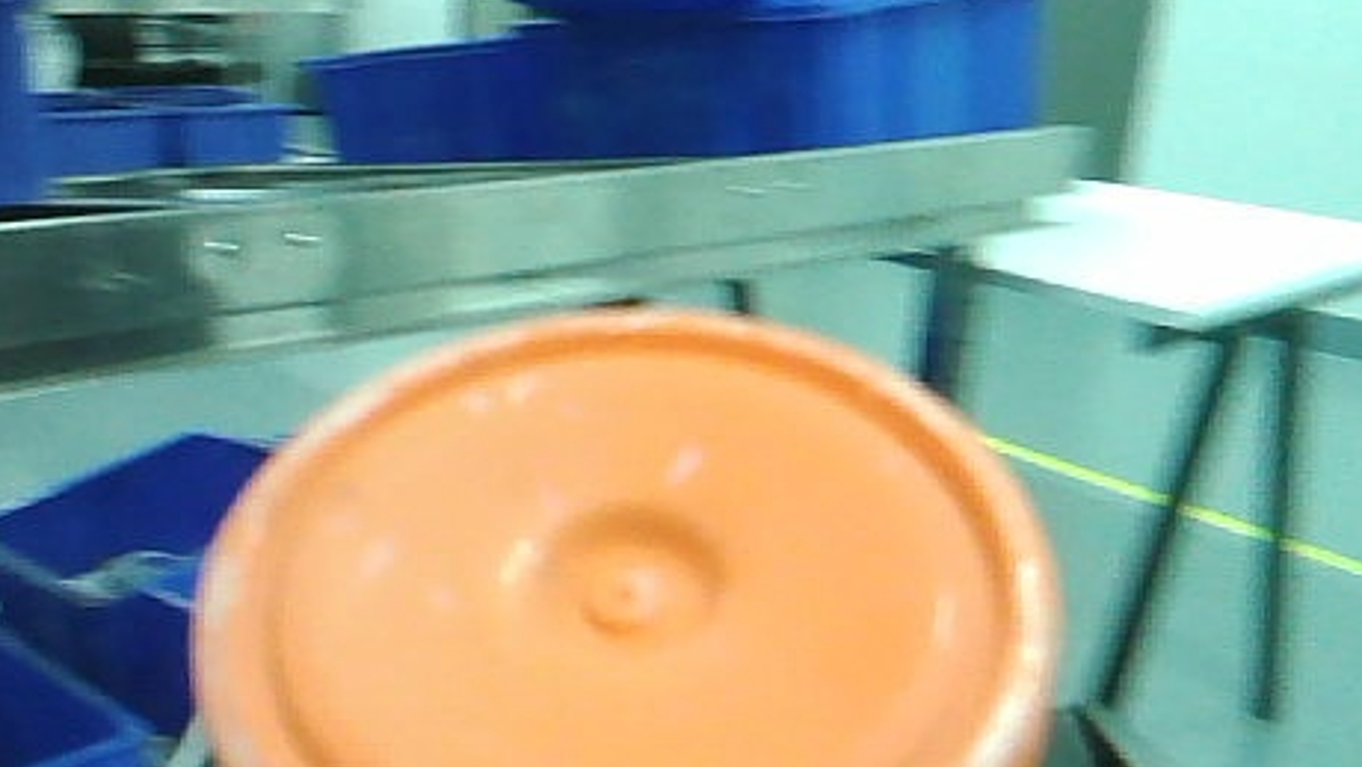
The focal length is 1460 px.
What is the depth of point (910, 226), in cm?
116.0
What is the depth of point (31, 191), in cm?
96.4
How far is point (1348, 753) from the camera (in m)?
2.877
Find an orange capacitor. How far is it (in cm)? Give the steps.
Position in the image: (632, 697)
Edges: (211, 738), (1046, 738)
Size in the image = 1046 - 211 = 835 px
Actual size ~ 4.4 cm
Distance from the camera = focal length * actual size / size in the image = 1460 * 4.4 / 835 = 7.7 cm
